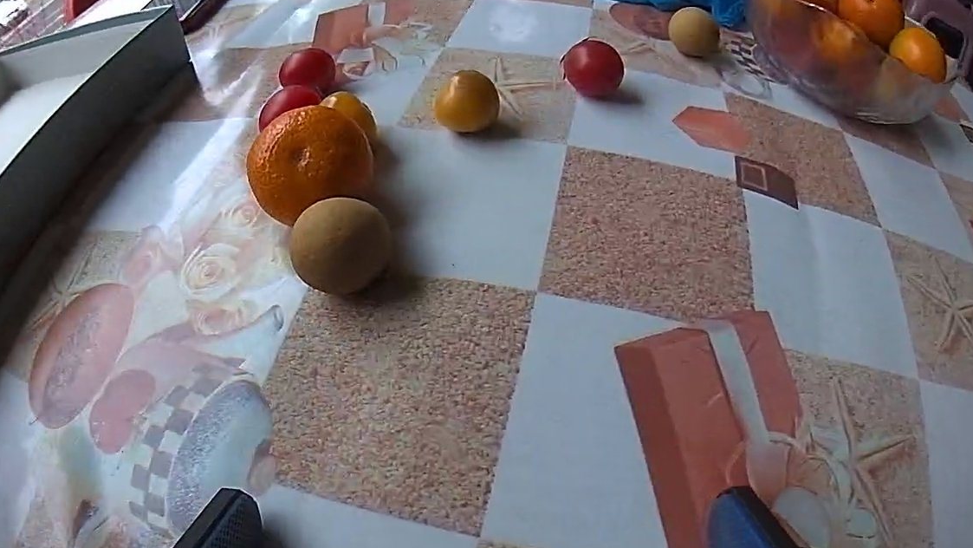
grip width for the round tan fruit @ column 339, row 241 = 2.7 cm.
